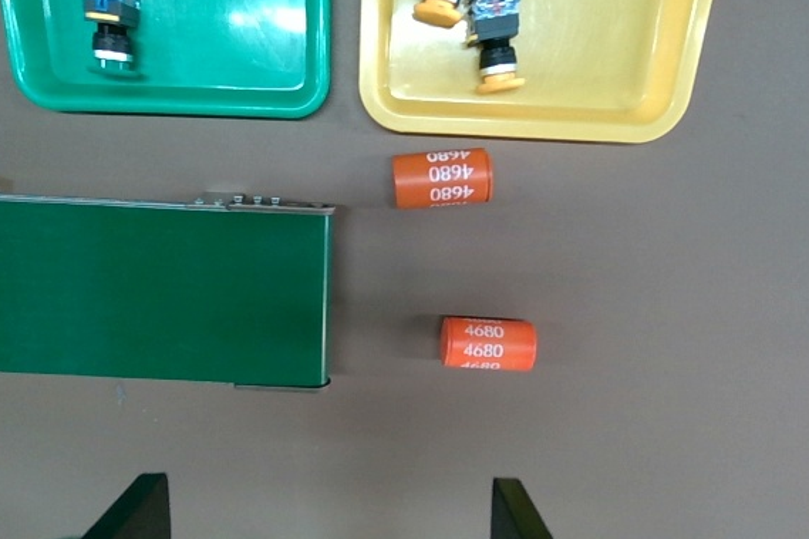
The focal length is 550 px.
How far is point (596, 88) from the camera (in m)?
0.461
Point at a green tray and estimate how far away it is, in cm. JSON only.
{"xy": [236, 46], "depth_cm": 45.1}
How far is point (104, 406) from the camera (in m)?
0.562
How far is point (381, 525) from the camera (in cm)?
61.0
